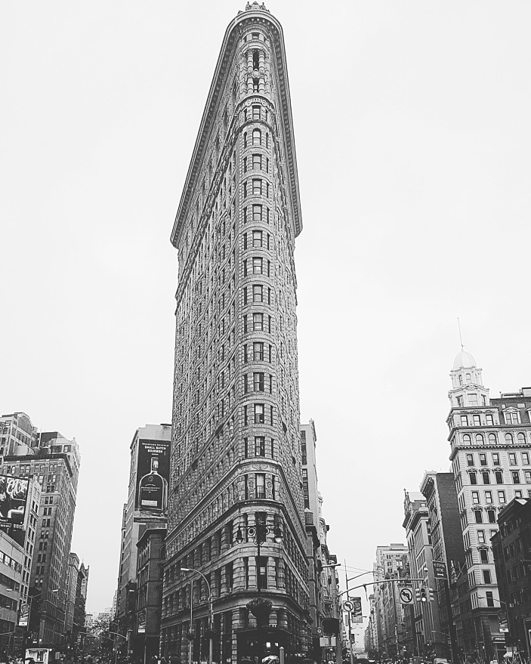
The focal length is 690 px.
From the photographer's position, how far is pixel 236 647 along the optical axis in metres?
65.4

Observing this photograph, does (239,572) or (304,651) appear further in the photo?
(304,651)

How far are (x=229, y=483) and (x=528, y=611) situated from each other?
37.4m

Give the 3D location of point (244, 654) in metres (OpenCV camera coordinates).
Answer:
(-1.98, 30.23, 64.30)

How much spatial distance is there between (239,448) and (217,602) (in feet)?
53.4

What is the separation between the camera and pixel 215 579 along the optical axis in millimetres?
76108

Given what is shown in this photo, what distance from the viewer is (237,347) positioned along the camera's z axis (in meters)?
79.6

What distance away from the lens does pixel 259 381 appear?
75.3 meters

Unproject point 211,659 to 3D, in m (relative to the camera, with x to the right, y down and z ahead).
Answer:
(-4.53, 27.24, 57.14)

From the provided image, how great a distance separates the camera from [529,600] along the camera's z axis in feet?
258

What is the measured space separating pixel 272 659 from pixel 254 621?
24.5 metres

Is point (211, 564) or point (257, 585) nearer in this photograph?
point (257, 585)

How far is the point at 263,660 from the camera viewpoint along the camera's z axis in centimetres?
4260

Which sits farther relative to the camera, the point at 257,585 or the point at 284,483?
the point at 284,483

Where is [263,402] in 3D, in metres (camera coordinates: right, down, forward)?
(-0.16, 7.61, 73.96)

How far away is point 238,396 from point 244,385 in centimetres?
164

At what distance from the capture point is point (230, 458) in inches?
3007

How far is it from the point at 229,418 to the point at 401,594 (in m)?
37.5

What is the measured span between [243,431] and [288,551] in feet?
48.0

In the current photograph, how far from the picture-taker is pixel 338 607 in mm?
52932

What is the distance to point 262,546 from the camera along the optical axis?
221ft
